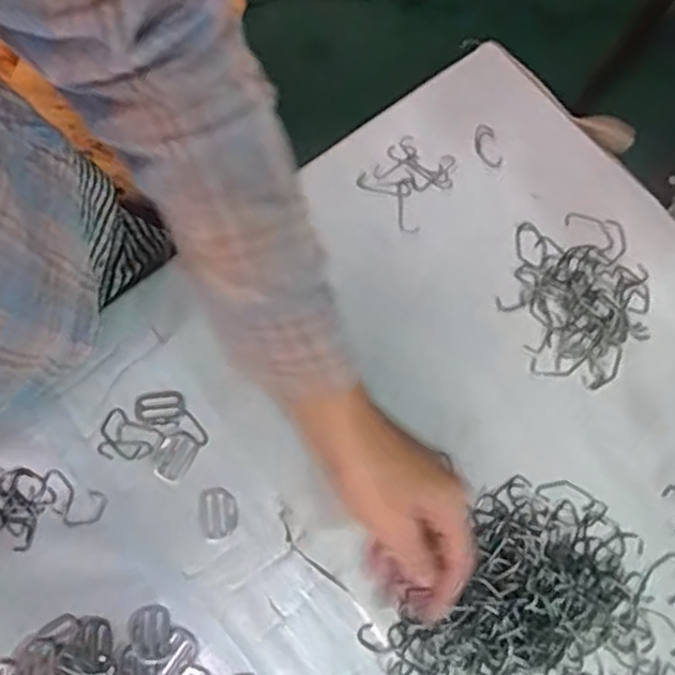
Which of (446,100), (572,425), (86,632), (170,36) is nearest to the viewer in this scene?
(170,36)

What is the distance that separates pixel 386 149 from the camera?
0.623 meters

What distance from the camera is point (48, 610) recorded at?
0.484 meters

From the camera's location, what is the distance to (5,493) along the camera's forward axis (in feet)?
1.656

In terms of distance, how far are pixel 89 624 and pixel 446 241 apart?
37.1 centimetres

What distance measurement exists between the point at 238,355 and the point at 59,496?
15.6cm

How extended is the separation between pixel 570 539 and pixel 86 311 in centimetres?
36.1

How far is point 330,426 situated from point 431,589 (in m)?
0.120

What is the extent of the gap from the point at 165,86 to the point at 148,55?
0.014m

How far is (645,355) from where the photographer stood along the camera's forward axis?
59.5 cm

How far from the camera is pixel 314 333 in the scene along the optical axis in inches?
14.80

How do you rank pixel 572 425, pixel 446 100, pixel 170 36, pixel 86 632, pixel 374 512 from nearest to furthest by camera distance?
pixel 170 36 → pixel 374 512 → pixel 86 632 → pixel 572 425 → pixel 446 100

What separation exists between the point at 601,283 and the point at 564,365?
7.2 centimetres

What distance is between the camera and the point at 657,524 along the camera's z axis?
1.818 ft

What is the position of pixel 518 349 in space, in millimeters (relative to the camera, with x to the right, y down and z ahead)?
(129, 10, 585)

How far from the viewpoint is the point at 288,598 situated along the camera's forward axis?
50.9cm

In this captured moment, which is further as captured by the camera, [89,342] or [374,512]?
[89,342]

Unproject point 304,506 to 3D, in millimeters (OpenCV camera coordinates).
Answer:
(-23, 114, 527)

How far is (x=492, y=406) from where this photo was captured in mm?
569

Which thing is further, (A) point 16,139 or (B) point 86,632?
(B) point 86,632

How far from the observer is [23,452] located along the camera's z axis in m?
0.515

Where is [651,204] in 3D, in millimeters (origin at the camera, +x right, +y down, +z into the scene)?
(237, -101, 632)

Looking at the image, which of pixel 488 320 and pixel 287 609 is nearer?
pixel 287 609
